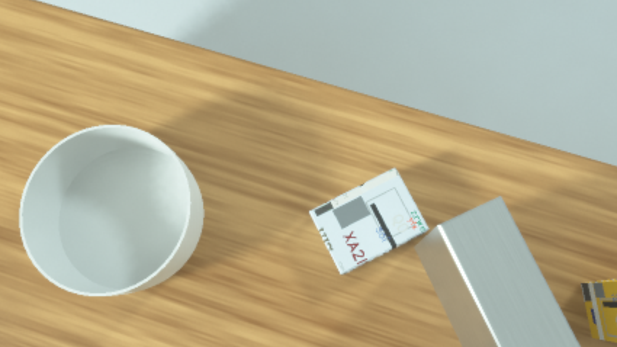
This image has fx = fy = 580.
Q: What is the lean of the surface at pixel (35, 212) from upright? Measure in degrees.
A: 2
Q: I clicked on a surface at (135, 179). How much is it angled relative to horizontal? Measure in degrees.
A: 0
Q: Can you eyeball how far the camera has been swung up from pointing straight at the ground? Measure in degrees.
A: 13
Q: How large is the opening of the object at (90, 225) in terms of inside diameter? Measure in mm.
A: 82
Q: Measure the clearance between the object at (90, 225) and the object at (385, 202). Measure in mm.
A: 56
